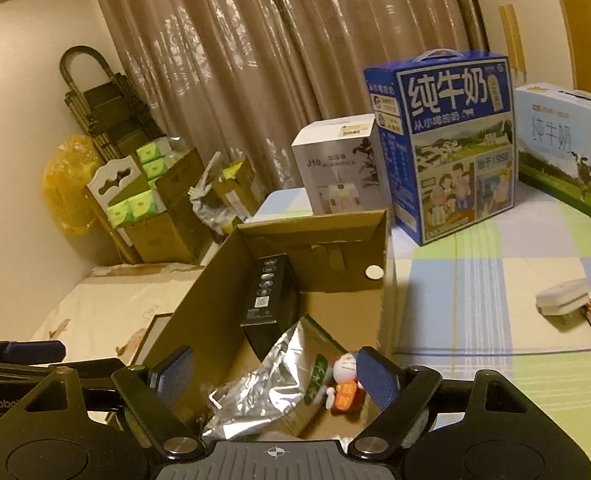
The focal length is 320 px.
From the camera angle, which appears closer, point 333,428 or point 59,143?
point 333,428

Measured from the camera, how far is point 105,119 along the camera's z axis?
1.52m

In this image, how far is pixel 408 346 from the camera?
361mm

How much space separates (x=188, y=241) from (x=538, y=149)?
120.0 cm

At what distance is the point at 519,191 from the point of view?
1.790 ft

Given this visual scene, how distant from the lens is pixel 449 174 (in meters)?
0.45

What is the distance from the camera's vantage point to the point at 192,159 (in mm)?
1367

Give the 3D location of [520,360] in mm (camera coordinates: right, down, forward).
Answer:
(261, 128, 288)

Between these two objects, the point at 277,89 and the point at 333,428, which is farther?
the point at 277,89

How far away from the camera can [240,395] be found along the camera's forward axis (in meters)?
0.31

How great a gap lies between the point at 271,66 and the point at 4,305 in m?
1.74

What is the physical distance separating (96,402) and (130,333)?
3.539ft

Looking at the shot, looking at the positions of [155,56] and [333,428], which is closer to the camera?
[333,428]

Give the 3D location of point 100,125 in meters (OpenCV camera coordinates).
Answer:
(-1.056, -0.665, 1.482)

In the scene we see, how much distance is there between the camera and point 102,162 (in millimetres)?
1383

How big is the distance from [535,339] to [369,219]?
260 millimetres

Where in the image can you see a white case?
(563, 299)

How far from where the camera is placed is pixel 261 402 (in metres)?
0.29
